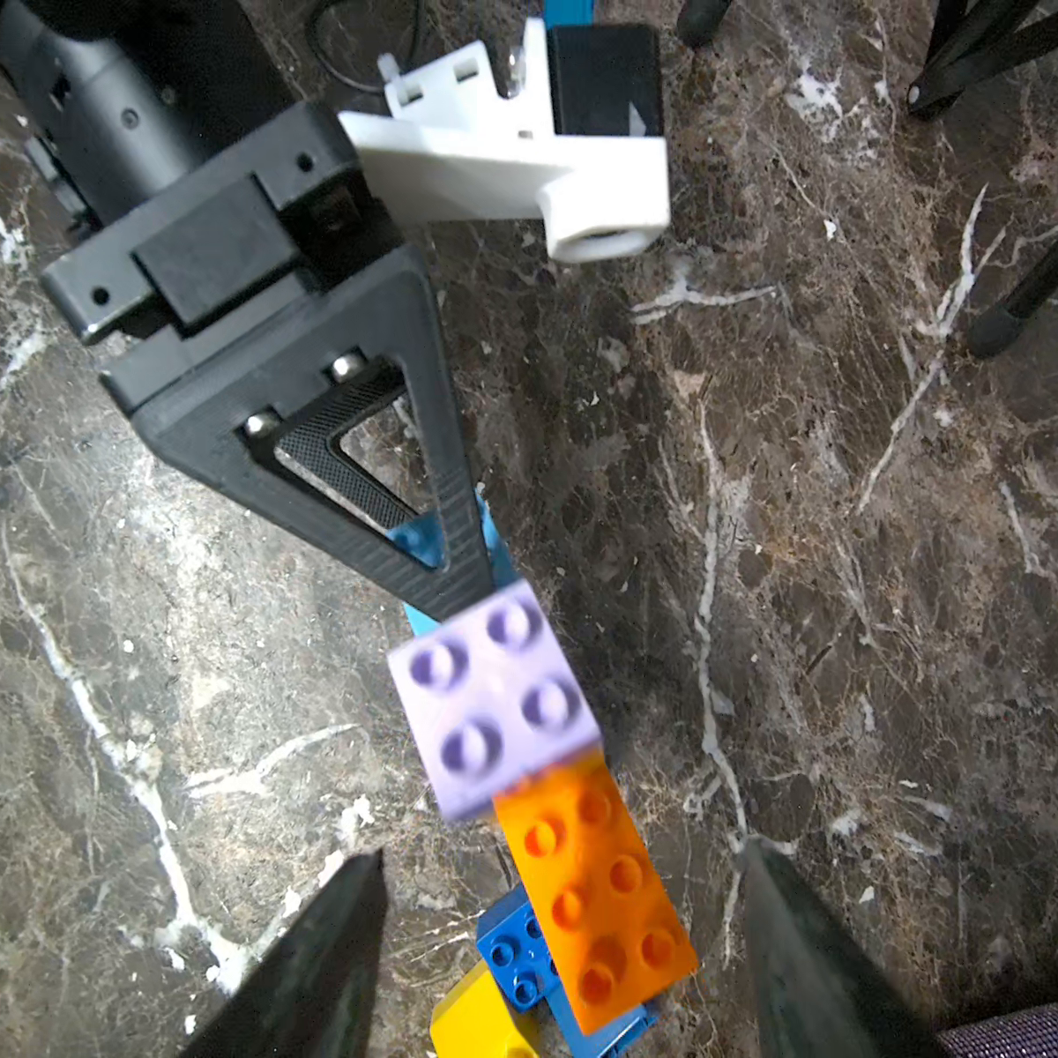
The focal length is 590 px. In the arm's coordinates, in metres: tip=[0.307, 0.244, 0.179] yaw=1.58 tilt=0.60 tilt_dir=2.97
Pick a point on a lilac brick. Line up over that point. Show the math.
Lilac brick: at (488, 689)
Going straight down, the gripper lands at: (532, 796)
Error right in the image ≈ -0.011 m
Error up in the image ≈ 0.024 m
Image right, in the arm's axes = (cos(yaw), sin(yaw)) = (cos(1.58), sin(1.58)) = (-0.009, 1.000)
Image up, in the arm's axes = (-sin(yaw), cos(yaw)) = (-1.000, -0.009)
Move = error right * image right + error up * image up = -0.011 * (-0.009, 1.000) + 0.024 * (-1.000, -0.009) = (-0.024, -0.011) m
New position = tip + move = (0.307, 0.244) + (-0.024, -0.011) = (0.283, 0.233) m
Length of the move = sqrt((-0.024)^2 + (-0.011)^2) = 0.026 m
Already lined up (within 0.02 m)? 0.026 >= 0.02, so no
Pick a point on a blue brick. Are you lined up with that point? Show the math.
Blue brick: at (511, 945)
Going straight down, the gripper lands at: (532, 796)
Error right in the image ≈ 0.002 m
Error up in the image ≈ -0.080 m
Image right, in the arm's axes = (cos(yaw), sin(yaw)) = (cos(1.58), sin(1.58)) = (-0.009, 1.000)
Image up, in the arm's axes = (-sin(yaw), cos(yaw)) = (-1.000, -0.009)
Move = error right * image right + error up * image up = 0.002 * (-0.009, 1.000) + (-0.080) * (-1.000, -0.009) = (0.080, 0.003) m
New position = tip + move = (0.307, 0.244) + (0.080, 0.003) = (0.387, 0.247) m
Length of the move = sqrt(0.080^2 + 0.003^2) = 0.080 m
Lined up (within 0.02 m)? 0.080 >= 0.02, so no
